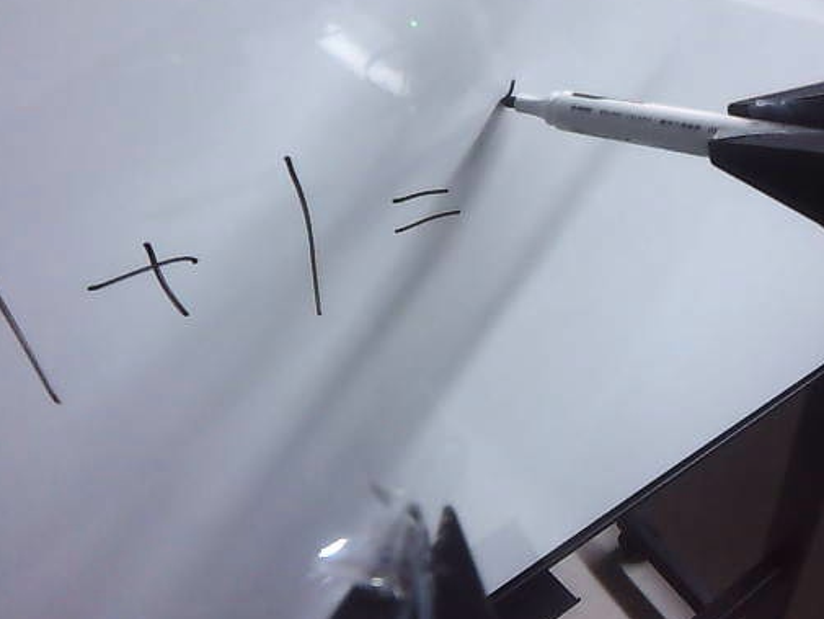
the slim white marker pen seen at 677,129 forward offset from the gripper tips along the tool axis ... 0.176 metres
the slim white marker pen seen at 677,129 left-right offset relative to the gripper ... right: 0.069 metres
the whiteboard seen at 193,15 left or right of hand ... left
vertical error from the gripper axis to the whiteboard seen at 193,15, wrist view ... up: 0.030 metres
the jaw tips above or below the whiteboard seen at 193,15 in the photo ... below
